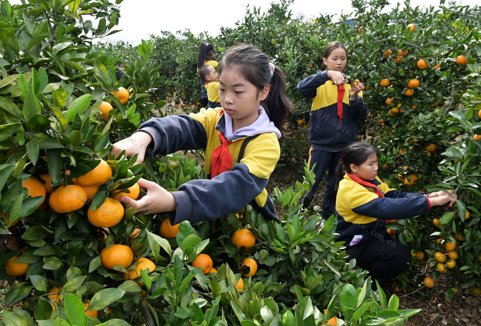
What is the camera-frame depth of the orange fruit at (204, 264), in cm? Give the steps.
Edge pixels: (196, 257), (211, 268)
Actual size across the view ≈ 6.0 cm
Size in pixels = √((211 − 196)² + (268 − 257)²) = 19 px
Focal length ≈ 340 px
Distance = focal length × actual size / size in pixels = 340 × 6.0 / 19 = 107.4 cm
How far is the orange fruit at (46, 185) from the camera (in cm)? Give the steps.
Edge pixels: (42, 174), (50, 194)
Actual size across the view ≈ 5.3 cm
Size in pixels = √((50 − 42)² + (194 − 174)²) = 22 px
Distance = focal length × actual size / size in pixels = 340 × 5.3 / 22 = 81.9 cm
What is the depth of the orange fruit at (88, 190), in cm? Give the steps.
Edge pixels: (72, 178), (99, 187)
Actual size across the view ≈ 7.1 cm
Size in pixels = √((99 − 72)² + (187 − 178)²) = 28 px
Distance = focal length × actual size / size in pixels = 340 × 7.1 / 28 = 86.2 cm
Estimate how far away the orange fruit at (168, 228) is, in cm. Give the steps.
Edge pixels: (168, 217), (168, 238)
Actual size across the view ≈ 6.8 cm
Size in pixels = 238 − 217 = 21 px
Distance = focal length × actual size / size in pixels = 340 × 6.8 / 21 = 110.1 cm
